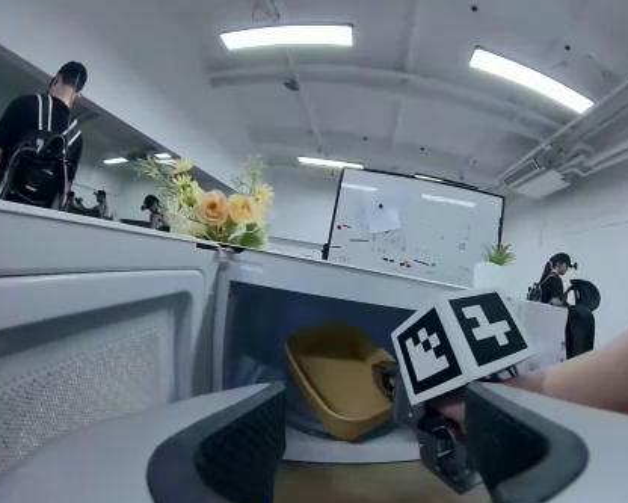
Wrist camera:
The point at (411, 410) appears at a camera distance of 151 millimetres.
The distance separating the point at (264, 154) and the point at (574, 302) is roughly 5520 millimetres.
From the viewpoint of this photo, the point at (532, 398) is 42 millimetres away.
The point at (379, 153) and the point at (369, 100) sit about 1355 millimetres from each other.
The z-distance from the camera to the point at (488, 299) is 138 millimetres.
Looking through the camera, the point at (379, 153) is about 4285 millimetres away.
